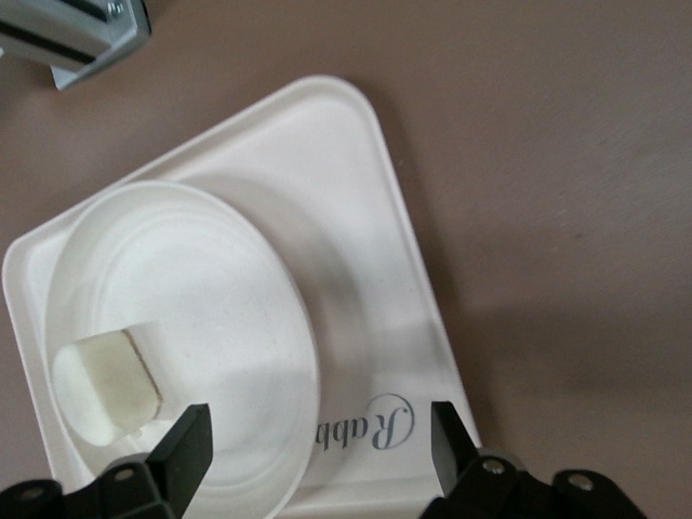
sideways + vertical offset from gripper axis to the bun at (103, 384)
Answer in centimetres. Left: 13 centimetres; down: 2 centimetres.
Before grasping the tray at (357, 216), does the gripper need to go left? No.
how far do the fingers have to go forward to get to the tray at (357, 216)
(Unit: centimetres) Around 5 centimetres.
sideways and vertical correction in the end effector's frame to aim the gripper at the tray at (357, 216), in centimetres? Right: 2 centimetres; up: 8 centimetres.
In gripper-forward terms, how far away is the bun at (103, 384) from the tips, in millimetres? Around 76 millimetres.
